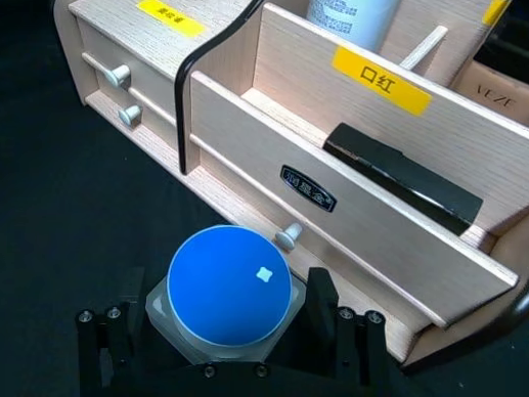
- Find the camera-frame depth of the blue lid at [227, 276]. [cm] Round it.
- 17 centimeters
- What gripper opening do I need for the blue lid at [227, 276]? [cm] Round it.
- 5 centimeters
